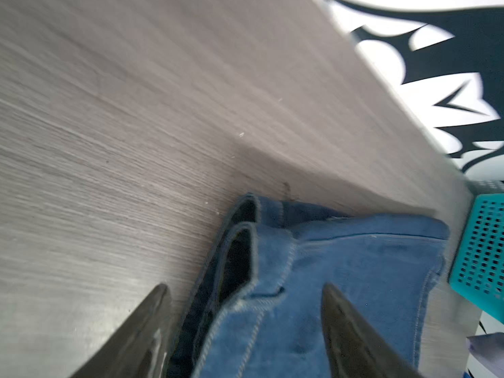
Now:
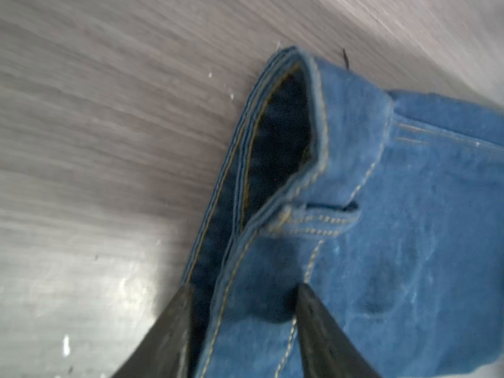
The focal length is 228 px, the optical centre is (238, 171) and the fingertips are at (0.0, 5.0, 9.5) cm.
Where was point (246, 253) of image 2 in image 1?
[219, 325]
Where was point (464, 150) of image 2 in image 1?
[366, 240]
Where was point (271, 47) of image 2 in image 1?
[242, 184]
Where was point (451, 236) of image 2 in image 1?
[365, 295]
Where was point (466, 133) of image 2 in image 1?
[363, 232]
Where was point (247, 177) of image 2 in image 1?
[223, 269]
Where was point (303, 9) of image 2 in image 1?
[262, 163]
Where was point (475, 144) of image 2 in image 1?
[372, 236]
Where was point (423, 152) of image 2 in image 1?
[328, 251]
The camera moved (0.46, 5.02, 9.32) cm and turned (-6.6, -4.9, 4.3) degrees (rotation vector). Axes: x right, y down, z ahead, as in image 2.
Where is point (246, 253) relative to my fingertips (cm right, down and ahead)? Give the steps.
In image 1: (219, 325)
Lens distortion: small, but non-square pixels can throw off triangulation
Estimated depth ≈ 8.4 cm
Right of the camera ≈ 0.3 cm
Down from the camera ≈ 2.8 cm
From the fingertips = (right, down, depth) - fingertips = (0.3, 2.8, 8.4) - (0.0, 5.0, 9.5) = (0.3, -2.2, -1.1) cm
Would closing now pinch that exact spot? no
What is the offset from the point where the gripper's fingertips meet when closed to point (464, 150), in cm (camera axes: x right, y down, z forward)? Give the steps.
In image 1: (366, 240)
Lens distortion: small
Without the rotation = (366, 240) rotated by (6.6, 4.9, -4.3) degrees = (393, 204)
Parallax in x = 393 - 464 = -71 px
Pixels from centre = 393 - 238 = 155 px
Depth = (focal length · move right - pixels from centre · move ahead) / parallax = (228 · 0.46 - 155 · 9.32) / (-71) = (104.88 - 1444.6) / (-71) = -1339.72 / (-71) = 18.9 cm
Right of the camera ≈ 18.8 cm
Down from the camera ≈ -1.6 cm
From the fingertips = (right, down, depth) - fingertips = (18.8, -1.6, 18.9) - (0.0, 5.0, 9.5) = (18.8, -6.6, 9.4) cm
Would closing now pinch that exact spot? no
